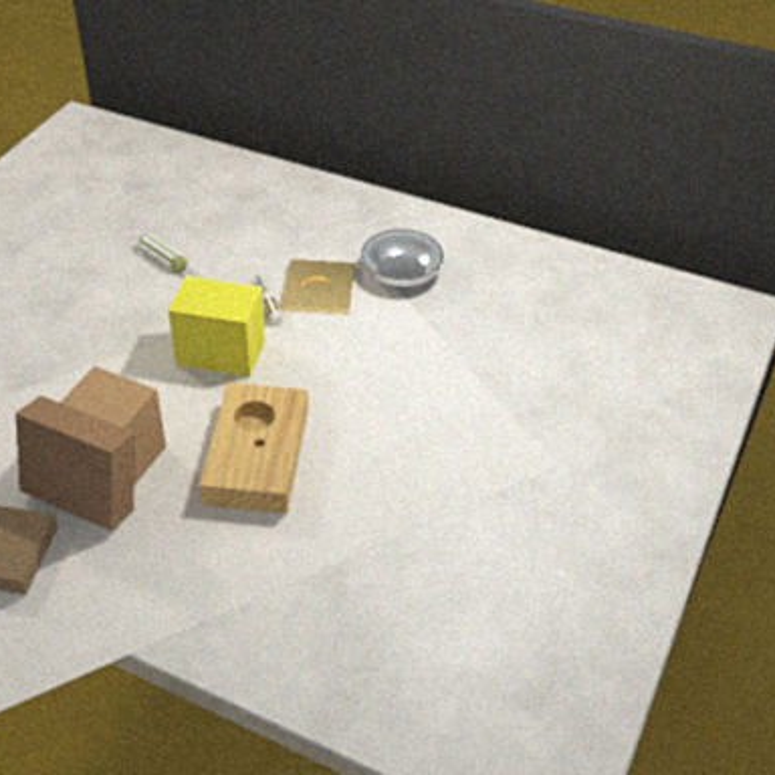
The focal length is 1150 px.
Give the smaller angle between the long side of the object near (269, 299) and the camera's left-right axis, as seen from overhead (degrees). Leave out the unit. 69
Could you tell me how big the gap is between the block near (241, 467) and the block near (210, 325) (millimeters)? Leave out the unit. 38
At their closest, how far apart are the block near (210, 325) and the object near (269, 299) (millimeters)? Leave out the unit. 25
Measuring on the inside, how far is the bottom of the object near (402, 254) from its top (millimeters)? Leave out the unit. 22
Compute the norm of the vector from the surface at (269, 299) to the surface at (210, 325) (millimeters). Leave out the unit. 120
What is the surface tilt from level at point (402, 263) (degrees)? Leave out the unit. 2
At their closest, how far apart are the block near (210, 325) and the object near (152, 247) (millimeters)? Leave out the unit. 59
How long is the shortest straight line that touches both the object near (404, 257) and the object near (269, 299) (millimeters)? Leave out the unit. 105
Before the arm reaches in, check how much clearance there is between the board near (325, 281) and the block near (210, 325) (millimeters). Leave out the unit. 54
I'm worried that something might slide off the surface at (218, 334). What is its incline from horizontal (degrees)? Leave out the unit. 90
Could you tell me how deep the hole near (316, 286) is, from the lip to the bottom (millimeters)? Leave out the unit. 5
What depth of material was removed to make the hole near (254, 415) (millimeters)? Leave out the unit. 17
